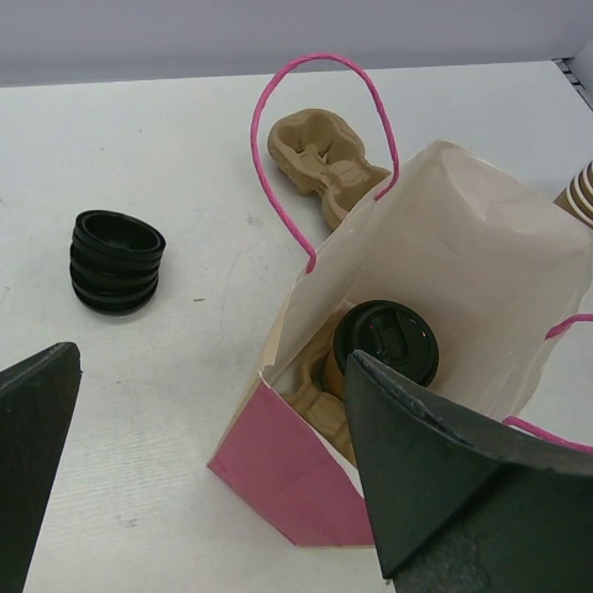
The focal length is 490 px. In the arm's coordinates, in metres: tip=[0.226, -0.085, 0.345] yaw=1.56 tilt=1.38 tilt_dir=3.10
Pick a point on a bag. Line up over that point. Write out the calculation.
Bag: at (455, 241)
Going straight down, the gripper lands at: (172, 491)
Offset right in the image ≈ 0.186 m
Offset up in the image ≈ 0.148 m
Image right, in the arm's axes = (cos(yaw), sin(yaw)) = (cos(1.56), sin(1.56)) = (0.011, 1.000)
Image up, in the arm's axes = (-sin(yaw), cos(yaw)) = (-1.000, 0.011)
Move = offset right · image right + offset up · image up = 0.186 · (0.011, 1.000) + 0.148 · (-1.000, 0.011) = (-0.146, 0.188) m
New position = tip + move = (0.226, -0.085) + (-0.146, 0.188) = (0.080, 0.103) m
Length of the move = √((-0.146)² + 0.188²) = 0.238 m
Already lined up (within 0.02 m)? 0.238 ≥ 0.02, so no
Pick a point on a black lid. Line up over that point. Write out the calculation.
Black lid: at (381, 328)
Going straight down, the gripper lands at: (172, 491)
Offset right in the image ≈ 0.162 m
Offset up in the image ≈ 0.117 m
Image right, in the arm's axes = (cos(yaw), sin(yaw)) = (cos(1.56), sin(1.56)) = (0.011, 1.000)
Image up, in the arm's axes = (-sin(yaw), cos(yaw)) = (-1.000, 0.011)
Move = offset right · image right + offset up · image up = 0.162 · (0.011, 1.000) + 0.117 · (-1.000, 0.011) = (-0.115, 0.163) m
New position = tip + move = (0.226, -0.085) + (-0.115, 0.163) = (0.111, 0.078) m
Length of the move = √((-0.115)² + 0.163²) = 0.199 m
Already lined up (within 0.02 m)? 0.199 ≥ 0.02, so no
